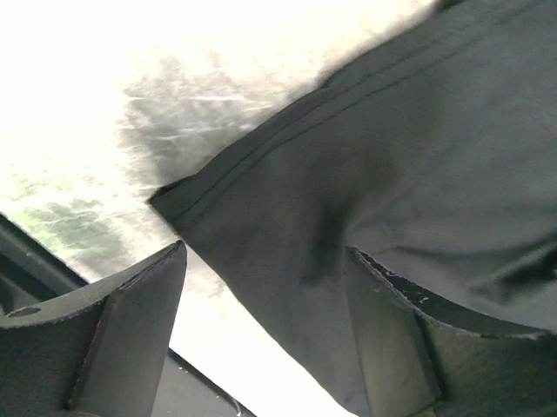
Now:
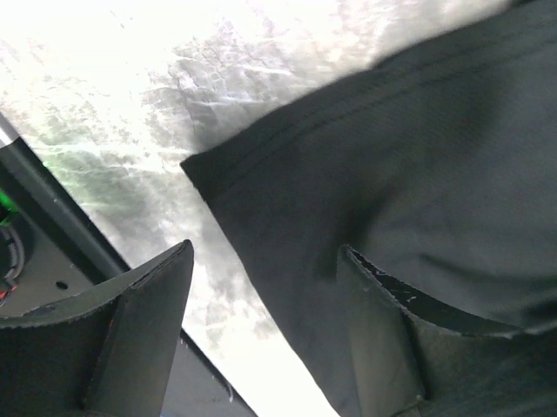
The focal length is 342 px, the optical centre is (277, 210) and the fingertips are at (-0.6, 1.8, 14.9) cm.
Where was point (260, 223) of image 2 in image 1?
[235, 241]
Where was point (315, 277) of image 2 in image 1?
[301, 283]
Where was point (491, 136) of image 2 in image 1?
[440, 130]
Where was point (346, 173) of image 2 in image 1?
[313, 183]
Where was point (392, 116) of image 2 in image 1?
[346, 126]
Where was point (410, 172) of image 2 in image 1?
[372, 173]
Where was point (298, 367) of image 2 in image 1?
[295, 370]
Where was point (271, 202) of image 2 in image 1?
[244, 220]
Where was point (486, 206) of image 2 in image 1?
[449, 193]
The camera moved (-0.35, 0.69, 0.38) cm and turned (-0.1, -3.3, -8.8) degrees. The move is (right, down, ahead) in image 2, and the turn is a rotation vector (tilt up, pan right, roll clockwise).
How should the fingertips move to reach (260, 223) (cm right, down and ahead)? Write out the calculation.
Match in image 1: (235, 241)
Lens distortion: small, but there's too little parallax to triangulate reliably
Depth by eye ≈ 16.0 cm
Right of the camera = (x - centre x) × depth / focal length = (260 - 277) × 16.0 / 342 = -0.8 cm
Down from the camera = (y - centre y) × depth / focal length = (223 - 210) × 16.0 / 342 = 0.6 cm
Offset = (right, down, depth) - fingertips = (-0.8, 0.6, 16.0) - (-0.6, 1.8, 14.9) = (-0.2, -1.2, 1.1) cm
Would the fingertips close on that exact spot? no
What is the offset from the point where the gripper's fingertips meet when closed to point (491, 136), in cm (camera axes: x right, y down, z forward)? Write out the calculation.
Match in image 1: (440, 130)
Lens distortion: small
With the camera's turn undone = (440, 130) rotated by (0.1, 3.3, 8.8) degrees = (476, 155)
Parallax in y = 155 - 136 = 19 px
Pixels from centre = 155 - 210 = -55 px
Depth = (focal length × move down - pixels from centre × move ahead) / parallax = (342 × 0.69 - (-55) × 0.38) / 19 = (235.98 - (-20.9)) / 19 = 256.88 / 19 = 13.5 cm
Right of the camera ≈ 8.6 cm
Down from the camera ≈ -3.0 cm
Offset = (right, down, depth) - fingertips = (8.6, -3.0, 13.5) - (-0.6, 1.8, 14.9) = (9.2, -4.8, -1.4) cm
Would the fingertips close on that exact spot? no
